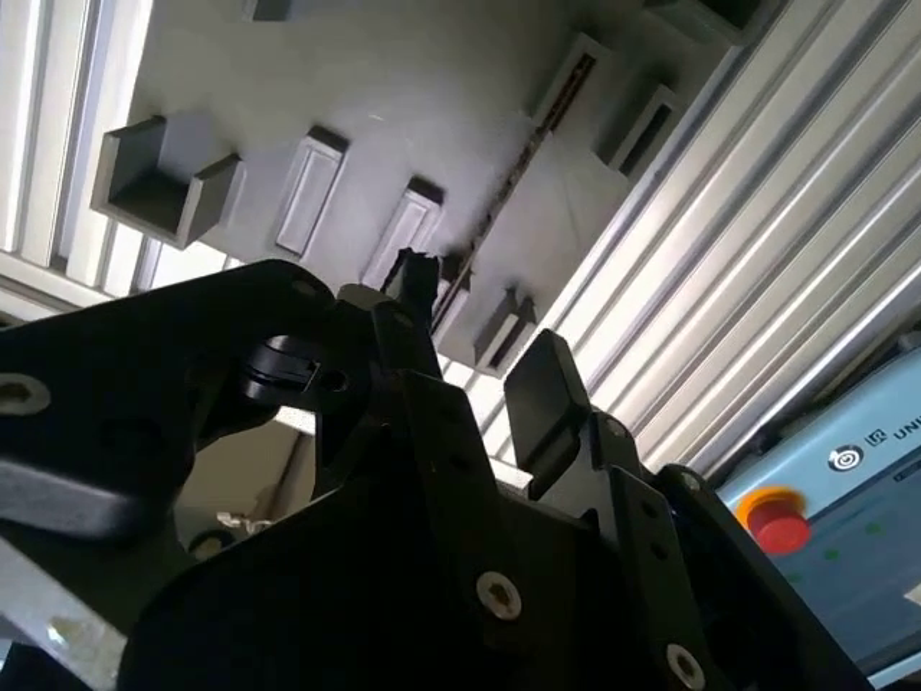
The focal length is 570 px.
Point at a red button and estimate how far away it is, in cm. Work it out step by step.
Location: (779, 526)
Opposite edges: (763, 503), (794, 550)
Span in pixels = √((794 - 763)² + (550 - 503)²) = 56 px
Actual span ≈ 2.9 cm
Depth = focal length × actual span / span in pixels = 570 × 2.9 / 56 = 29.5 cm
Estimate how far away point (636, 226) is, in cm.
27.0
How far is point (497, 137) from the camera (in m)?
0.243
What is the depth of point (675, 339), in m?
0.301
